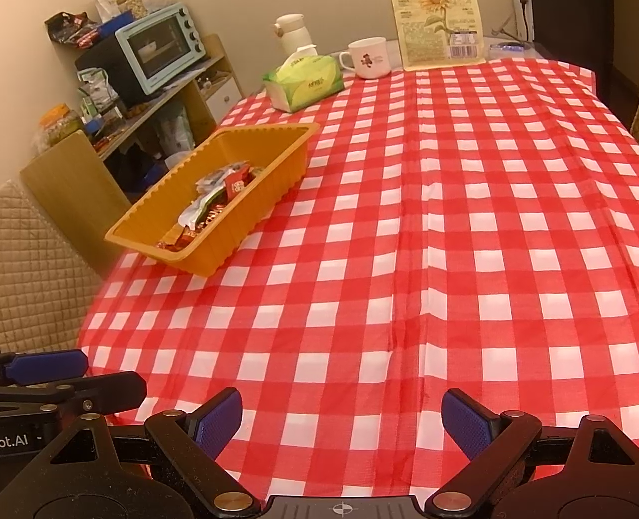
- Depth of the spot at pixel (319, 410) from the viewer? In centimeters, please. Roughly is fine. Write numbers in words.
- Twenty-seven centimetres
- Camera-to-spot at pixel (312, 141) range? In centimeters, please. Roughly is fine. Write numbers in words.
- Fifty-nine centimetres
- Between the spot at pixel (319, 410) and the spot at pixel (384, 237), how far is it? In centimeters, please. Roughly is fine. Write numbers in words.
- Nineteen centimetres
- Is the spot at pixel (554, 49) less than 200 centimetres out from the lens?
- Yes
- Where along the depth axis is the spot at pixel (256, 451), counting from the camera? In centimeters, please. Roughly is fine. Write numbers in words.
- Twenty-six centimetres
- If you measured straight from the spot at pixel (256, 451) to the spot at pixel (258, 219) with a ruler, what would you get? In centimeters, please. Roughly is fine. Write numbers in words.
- Twenty-nine centimetres
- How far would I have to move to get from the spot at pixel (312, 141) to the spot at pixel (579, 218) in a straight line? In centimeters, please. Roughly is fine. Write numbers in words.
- Forty-two centimetres
